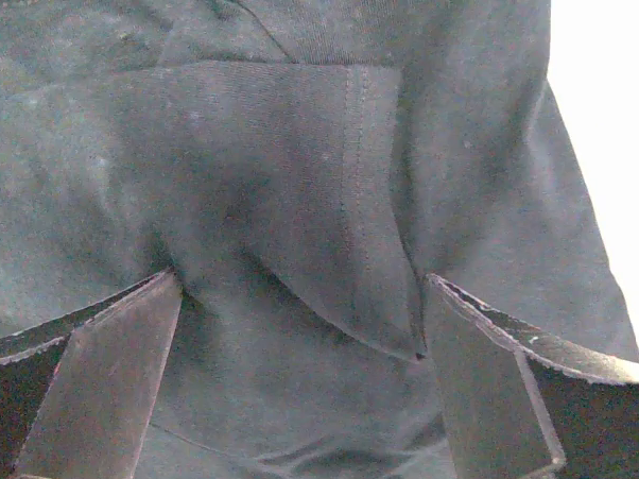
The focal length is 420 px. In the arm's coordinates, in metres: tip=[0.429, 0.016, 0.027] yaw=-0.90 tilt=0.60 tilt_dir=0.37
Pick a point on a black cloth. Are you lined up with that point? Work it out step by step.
Black cloth: at (311, 141)
Going straight down, the gripper lands at: (299, 281)
Offset right in the picture ~ 0.004 m
Offset up in the picture ~ 0.050 m
Picture right, in the arm's axes = (cos(yaw), sin(yaw)) = (cos(-0.90), sin(-0.90)) = (0.622, -0.783)
Picture up, in the arm's axes = (-sin(yaw), cos(yaw)) = (0.783, 0.622)
Move = offset right * picture right + offset up * picture up = 0.004 * (0.622, -0.783) + 0.050 * (0.783, 0.622) = (0.042, 0.028) m
New position = tip + move = (0.429, 0.016) + (0.042, 0.028) = (0.471, 0.044) m
Length of the move = sqrt(0.042**2 + 0.028**2) = 0.050 m
Lined up (within 0.02 m)? 0.050 >= 0.02, so no
